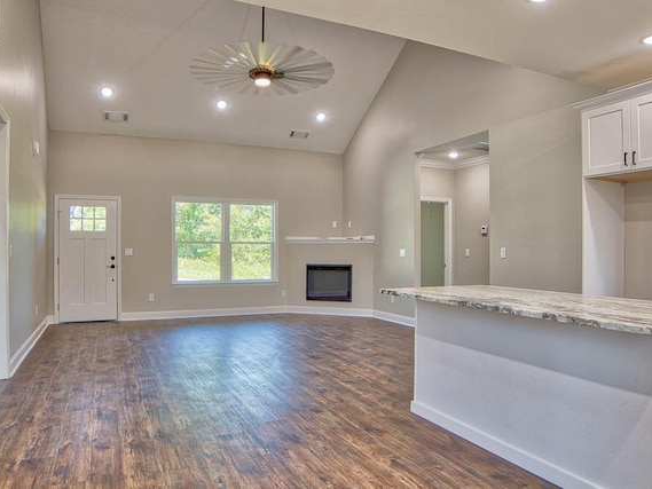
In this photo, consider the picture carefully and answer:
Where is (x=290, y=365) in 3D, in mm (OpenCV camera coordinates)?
(-342, 1166, 4542)

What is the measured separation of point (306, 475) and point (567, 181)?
356 centimetres

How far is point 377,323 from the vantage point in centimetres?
711

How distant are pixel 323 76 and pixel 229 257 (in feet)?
13.1

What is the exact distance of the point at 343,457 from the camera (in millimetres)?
2549

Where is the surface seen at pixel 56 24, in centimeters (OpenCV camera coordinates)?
(-316, -258, 555)

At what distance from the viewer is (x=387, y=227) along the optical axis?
7208 mm

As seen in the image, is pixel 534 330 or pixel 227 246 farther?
pixel 227 246

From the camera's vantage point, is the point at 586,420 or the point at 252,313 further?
the point at 252,313

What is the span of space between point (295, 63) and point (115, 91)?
328 centimetres

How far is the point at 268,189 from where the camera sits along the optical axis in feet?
27.1

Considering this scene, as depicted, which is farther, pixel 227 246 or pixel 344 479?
pixel 227 246

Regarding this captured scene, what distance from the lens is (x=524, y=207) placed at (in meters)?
4.85

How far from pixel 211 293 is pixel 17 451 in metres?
5.30

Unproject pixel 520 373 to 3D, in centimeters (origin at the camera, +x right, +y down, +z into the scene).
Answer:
(102, 68, 248)

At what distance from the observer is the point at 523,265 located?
4.84 m

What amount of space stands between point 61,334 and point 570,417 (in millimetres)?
6078

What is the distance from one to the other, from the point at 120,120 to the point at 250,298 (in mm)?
3451

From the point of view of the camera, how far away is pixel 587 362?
2150mm

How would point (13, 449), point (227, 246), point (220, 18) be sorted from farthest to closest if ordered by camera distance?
point (227, 246), point (220, 18), point (13, 449)

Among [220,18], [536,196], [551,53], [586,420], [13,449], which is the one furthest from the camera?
[220,18]

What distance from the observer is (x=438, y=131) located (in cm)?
610

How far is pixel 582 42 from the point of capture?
3196 mm
